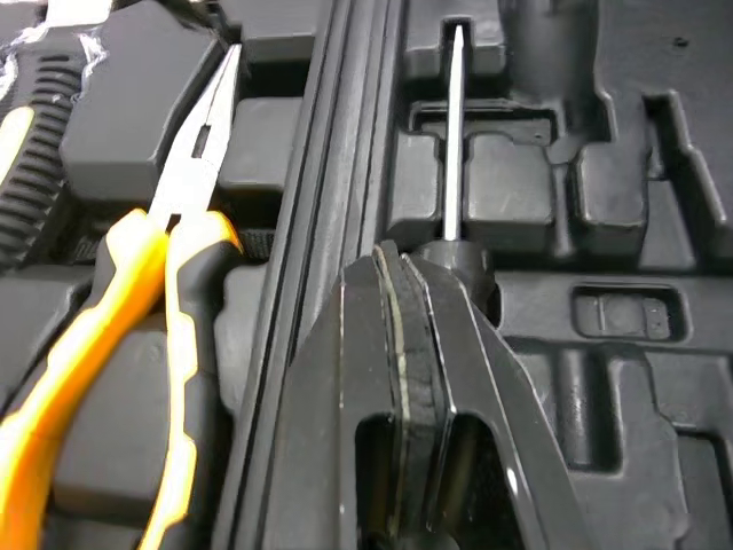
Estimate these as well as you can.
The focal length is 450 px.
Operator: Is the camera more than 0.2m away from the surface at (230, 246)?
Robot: No
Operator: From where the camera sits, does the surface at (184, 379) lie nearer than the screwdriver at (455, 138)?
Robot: Yes
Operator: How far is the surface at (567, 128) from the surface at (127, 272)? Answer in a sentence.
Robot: The vector from the surface at (567, 128) to the surface at (127, 272) has a length of 0.13m.
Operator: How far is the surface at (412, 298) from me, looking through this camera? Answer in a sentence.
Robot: The surface at (412, 298) lies at roughly 0.07m from the camera.
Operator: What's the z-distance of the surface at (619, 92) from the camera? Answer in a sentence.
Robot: Measured from the camera, the surface at (619, 92) is 0.12m away.
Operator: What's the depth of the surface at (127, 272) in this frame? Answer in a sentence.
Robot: The z-distance from the camera to the surface at (127, 272) is 0.11m.
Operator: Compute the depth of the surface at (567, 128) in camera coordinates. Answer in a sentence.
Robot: The distance from the camera to the surface at (567, 128) is 0.13m.
